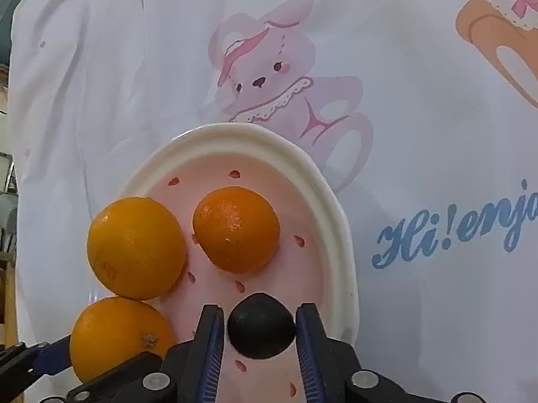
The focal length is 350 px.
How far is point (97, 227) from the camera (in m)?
0.188
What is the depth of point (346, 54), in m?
0.169
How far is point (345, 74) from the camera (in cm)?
16.7
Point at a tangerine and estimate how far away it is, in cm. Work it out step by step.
Location: (236, 228)
Edges: (204, 196), (270, 262)
Size in the image = √((270 − 204)² + (262 − 196)²) = 93 px
Physical size ≈ 4.5 cm
Depth = focal length × physical size ÷ size in the image = 350 × 4.5 ÷ 93 = 16.9 cm
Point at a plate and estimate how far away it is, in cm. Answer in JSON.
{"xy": [328, 213], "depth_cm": 14.4}
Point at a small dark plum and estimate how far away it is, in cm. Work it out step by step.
Location: (261, 326)
Edges: (237, 351), (283, 305)
Size in the image = √((283 − 237)² + (351 − 305)²) = 65 px
Physical size ≈ 2.4 cm
Depth = focal length × physical size ÷ size in the image = 350 × 2.4 ÷ 65 = 12.9 cm
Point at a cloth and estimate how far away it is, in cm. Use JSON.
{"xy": [470, 133], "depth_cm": 12.0}
